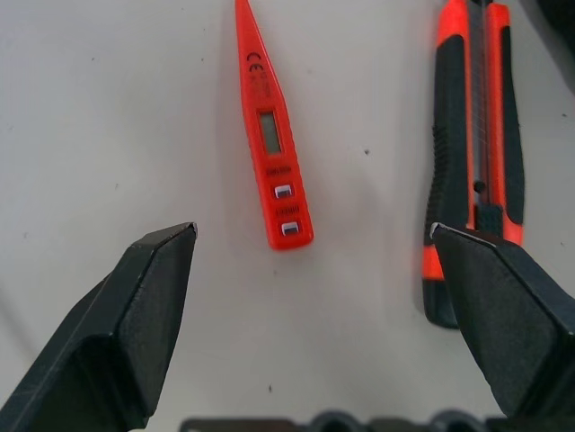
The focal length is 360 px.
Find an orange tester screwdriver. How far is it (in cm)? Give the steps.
Pixel: (478, 188)
Edges: (435, 162), (523, 167)
Apparent span = sqrt((523 - 435)**2 + (167 - 162)**2) = 88 px
Actual span ~ 3.7 cm
Distance from the camera = focal length * actual span / apparent span = 360 * 3.7 / 88 = 15.1 cm
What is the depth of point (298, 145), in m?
0.148
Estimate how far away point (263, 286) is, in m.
0.141
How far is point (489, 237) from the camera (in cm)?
8.2
